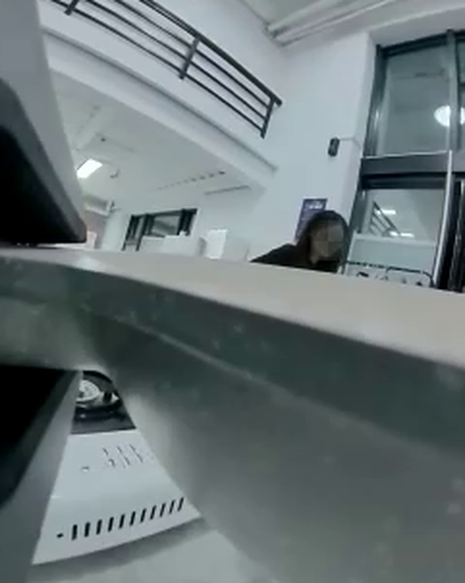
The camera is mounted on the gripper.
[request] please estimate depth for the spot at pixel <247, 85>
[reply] 3.08 metres
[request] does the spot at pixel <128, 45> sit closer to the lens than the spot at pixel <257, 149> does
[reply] Yes
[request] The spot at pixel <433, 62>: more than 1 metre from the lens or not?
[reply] Yes
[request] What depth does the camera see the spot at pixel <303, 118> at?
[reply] 3.10 metres
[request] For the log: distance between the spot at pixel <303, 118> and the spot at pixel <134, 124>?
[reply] 1.93 metres
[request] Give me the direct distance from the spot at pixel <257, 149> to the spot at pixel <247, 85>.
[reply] 0.83 metres
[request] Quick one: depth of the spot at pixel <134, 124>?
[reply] 2.70 metres
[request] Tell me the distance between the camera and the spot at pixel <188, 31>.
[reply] 2.49 metres
